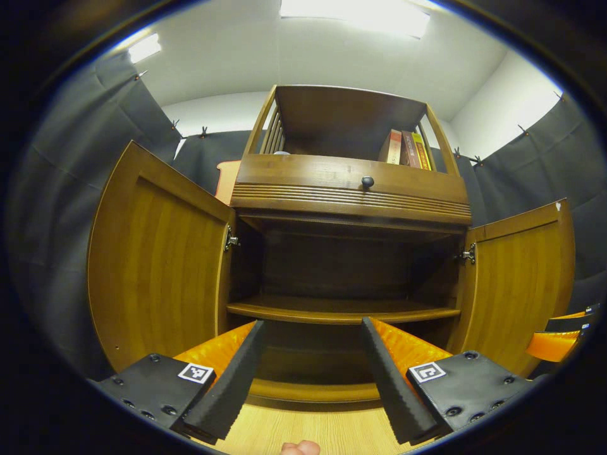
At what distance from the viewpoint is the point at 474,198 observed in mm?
906

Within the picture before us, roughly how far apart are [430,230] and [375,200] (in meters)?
0.14

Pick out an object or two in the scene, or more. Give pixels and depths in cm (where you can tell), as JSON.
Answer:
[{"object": "wooden shoe cabinet", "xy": [350, 190], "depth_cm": 38.8}, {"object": "bare inner shelf", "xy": [344, 309]}]

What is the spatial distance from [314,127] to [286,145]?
0.15m

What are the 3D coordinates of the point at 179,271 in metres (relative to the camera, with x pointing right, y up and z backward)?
(-0.179, -0.071, -0.247)

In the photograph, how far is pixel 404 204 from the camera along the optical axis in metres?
0.37

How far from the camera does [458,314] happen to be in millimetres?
329

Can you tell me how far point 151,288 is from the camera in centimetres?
18.7

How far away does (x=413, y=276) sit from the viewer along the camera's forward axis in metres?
0.63

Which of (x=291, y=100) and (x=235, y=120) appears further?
(x=235, y=120)

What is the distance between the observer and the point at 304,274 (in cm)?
70.2

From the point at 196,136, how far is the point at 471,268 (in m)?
1.52

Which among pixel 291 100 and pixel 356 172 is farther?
pixel 291 100

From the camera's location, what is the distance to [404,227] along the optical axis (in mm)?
369

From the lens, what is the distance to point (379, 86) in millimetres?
1461

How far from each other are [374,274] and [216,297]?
53.8cm

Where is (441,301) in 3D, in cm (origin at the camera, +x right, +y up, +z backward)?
(37.4, -22.9, -42.1)

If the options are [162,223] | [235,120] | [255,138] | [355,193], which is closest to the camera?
[162,223]
